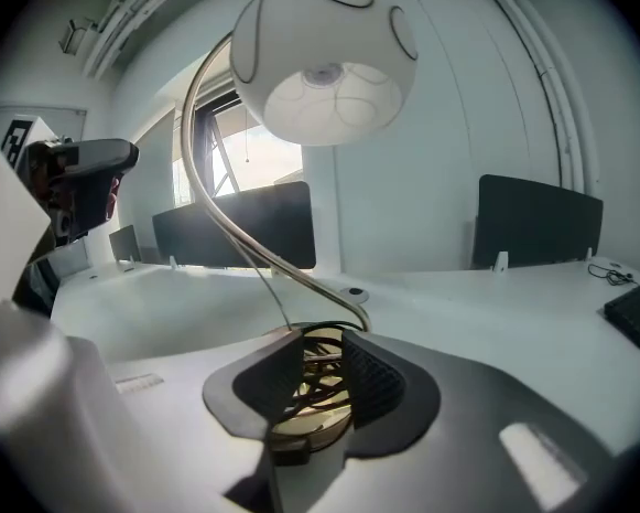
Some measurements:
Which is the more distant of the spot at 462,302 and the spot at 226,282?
the spot at 226,282
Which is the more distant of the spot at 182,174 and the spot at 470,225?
the spot at 182,174
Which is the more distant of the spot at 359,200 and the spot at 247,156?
the spot at 247,156
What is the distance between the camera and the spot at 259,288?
16.0 in
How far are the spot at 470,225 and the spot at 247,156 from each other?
40.5 in
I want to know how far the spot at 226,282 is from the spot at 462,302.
22.7 in
